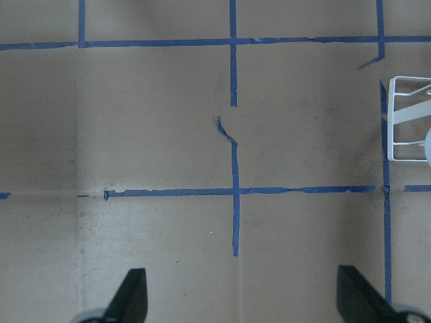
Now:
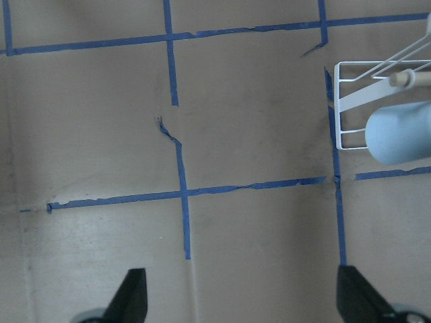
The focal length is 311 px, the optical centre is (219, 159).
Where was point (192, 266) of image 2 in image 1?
[240, 263]
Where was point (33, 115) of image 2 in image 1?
[99, 105]
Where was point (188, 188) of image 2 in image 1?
[240, 186]
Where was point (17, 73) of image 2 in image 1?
[88, 65]
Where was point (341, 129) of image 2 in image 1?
[394, 141]
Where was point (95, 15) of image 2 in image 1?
[165, 16]
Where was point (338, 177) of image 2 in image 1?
[387, 187]
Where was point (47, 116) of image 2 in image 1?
[112, 108]
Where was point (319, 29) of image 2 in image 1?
[377, 44]
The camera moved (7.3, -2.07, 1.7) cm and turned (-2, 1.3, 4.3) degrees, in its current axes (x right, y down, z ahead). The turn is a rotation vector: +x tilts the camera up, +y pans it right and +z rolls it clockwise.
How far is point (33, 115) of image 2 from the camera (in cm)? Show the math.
Match in image 1: (99, 105)
Lens distortion: small
Without the rotation = (99, 105) rotated by (2, -1.3, -4.3) degrees = (86, 103)
Disparity in x = 86 - 33 = 53 px
Pixels from centre = 86 - 219 = -133 px
Depth = (focal length × move right - pixels from centre × move ahead) / disparity = (311 × 7.3 - (-133) × 1.7) / 53 = (2270.3 - (-226.1)) / 53 = 2496.4 / 53 = 47.1 cm
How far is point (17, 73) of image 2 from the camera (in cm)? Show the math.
Match in image 1: (88, 65)
Lens distortion: small
Without the rotation = (88, 65) rotated by (2, -1.3, -4.3) degrees = (71, 63)
Disparity in x = 71 - 17 = 54 px
Pixels from centre = 71 - 219 = -148 px
Depth = (focal length × move right - pixels from centre × move ahead) / disparity = (311 × 7.3 - (-148) × 1.7) / 54 = (2270.3 - (-251.6)) / 54 = 2521.9 / 54 = 46.7 cm
